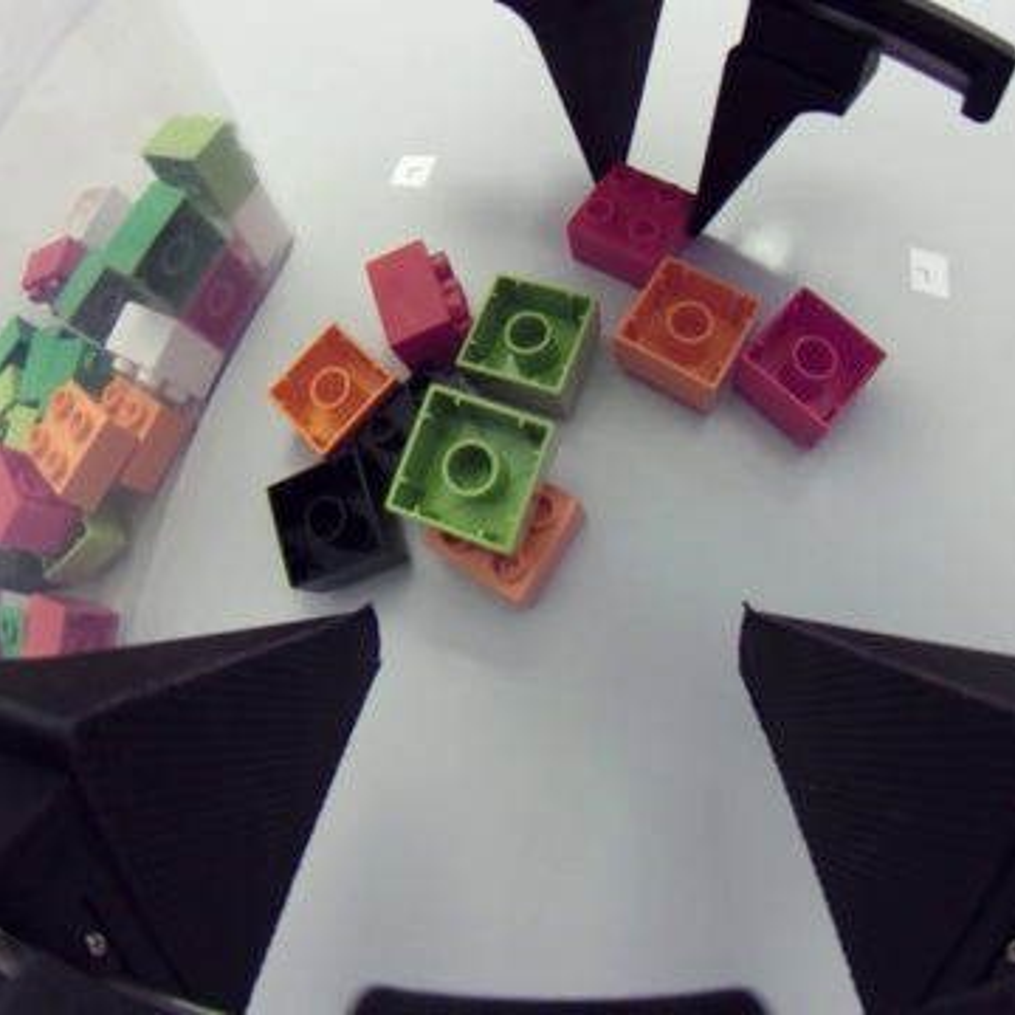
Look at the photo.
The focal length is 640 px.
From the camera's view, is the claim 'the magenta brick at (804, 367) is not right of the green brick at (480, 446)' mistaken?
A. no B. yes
B

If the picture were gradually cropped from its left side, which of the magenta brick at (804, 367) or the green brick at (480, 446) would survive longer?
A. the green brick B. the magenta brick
B

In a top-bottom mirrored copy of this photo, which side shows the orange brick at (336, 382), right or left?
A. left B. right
A

